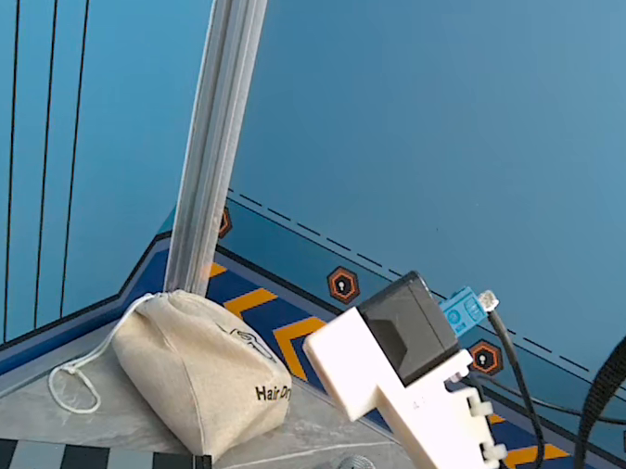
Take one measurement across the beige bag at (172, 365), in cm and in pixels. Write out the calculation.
Actual size ~ 20.6 cm
Edges: (104, 343), (288, 404)
Apparent size = sqrt((288 - 104)**2 + (404 - 343)**2) = 194 px
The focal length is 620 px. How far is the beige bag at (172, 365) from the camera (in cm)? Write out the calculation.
Depth = focal length * actual size / apparent size = 620 * 20.6 / 194 = 65.8 cm
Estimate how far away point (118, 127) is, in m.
0.65
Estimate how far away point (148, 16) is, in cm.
62.7
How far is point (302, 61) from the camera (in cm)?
72.8
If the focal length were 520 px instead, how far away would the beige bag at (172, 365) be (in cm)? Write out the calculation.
Depth = focal length * actual size / apparent size = 520 * 20.6 / 194 = 55.2 cm
